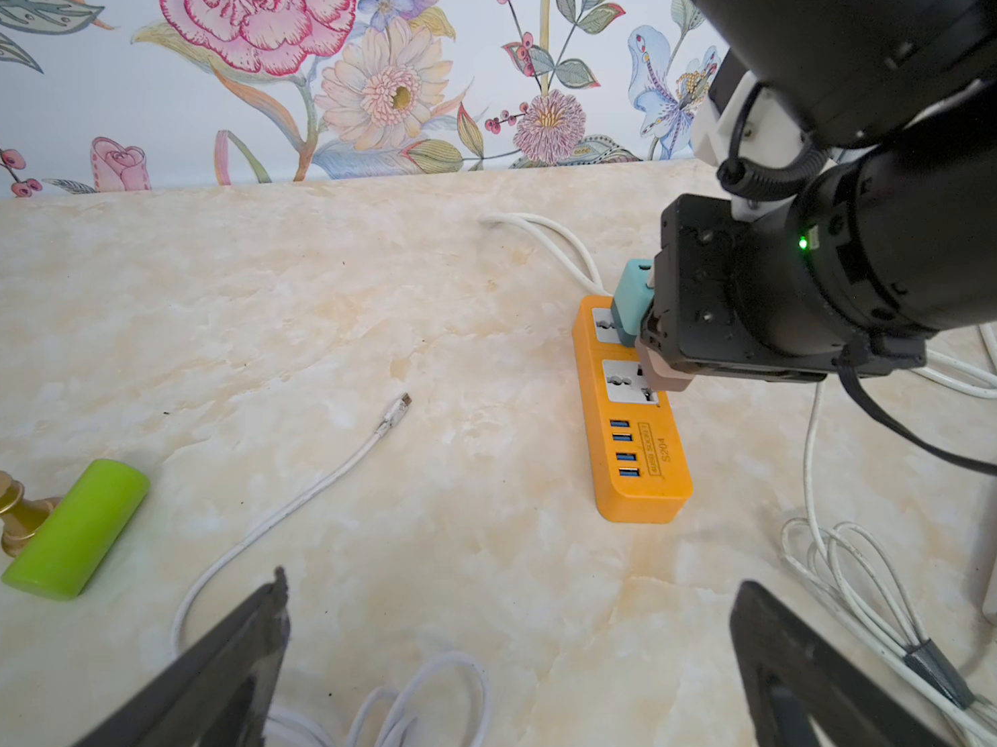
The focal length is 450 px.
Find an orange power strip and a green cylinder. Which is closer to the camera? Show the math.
Orange power strip: at (636, 452), depth ≈ 26.5 cm
Green cylinder: at (55, 566), depth ≈ 20.5 cm
Comparison: 20.5 < 26.5
Closer to the camera: green cylinder
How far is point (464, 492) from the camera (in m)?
0.27
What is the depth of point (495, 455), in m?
0.29
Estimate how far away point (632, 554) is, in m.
0.26
